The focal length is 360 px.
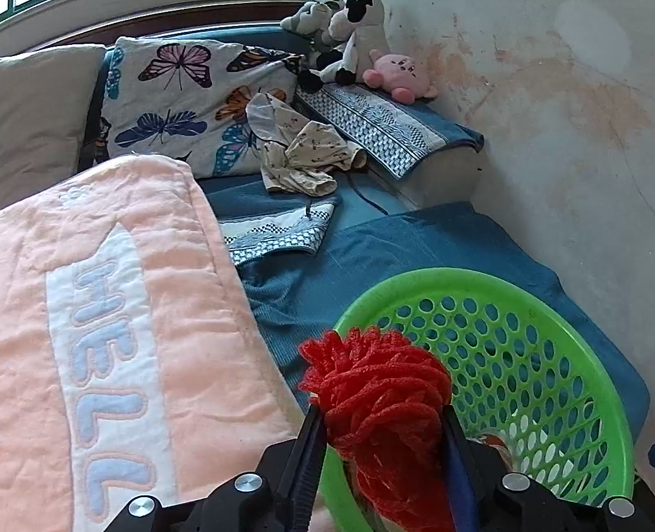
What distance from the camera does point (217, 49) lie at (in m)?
0.906

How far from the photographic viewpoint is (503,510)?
56mm

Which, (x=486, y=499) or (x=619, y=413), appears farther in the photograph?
(x=619, y=413)

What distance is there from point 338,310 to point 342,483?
48.9cm

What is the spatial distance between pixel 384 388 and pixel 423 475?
0.095 ft

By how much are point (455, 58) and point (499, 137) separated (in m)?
0.276

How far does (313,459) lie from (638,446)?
3.376ft

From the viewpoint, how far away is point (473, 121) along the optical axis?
2.932 ft

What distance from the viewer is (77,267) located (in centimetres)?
27.2

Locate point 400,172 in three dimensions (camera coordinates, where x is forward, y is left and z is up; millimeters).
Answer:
(849, -168, 228)

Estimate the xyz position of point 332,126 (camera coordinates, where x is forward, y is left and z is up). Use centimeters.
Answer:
(102.8, -0.5, 41.7)

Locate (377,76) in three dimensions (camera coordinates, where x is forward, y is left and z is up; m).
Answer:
(0.957, -0.125, 0.560)

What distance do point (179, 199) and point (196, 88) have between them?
743 millimetres

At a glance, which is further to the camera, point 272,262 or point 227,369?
point 272,262

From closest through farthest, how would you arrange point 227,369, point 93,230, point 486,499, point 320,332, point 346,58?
point 486,499 < point 227,369 < point 93,230 < point 320,332 < point 346,58

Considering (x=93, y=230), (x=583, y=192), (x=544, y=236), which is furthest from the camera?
(x=544, y=236)

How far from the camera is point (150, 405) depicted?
0.645 feet

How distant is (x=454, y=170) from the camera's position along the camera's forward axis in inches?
34.54

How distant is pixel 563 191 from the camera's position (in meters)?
0.721

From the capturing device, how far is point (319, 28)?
1048 mm

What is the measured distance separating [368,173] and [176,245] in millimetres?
767

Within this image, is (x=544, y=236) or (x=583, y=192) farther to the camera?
(x=544, y=236)

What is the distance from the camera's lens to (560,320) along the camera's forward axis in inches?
11.18
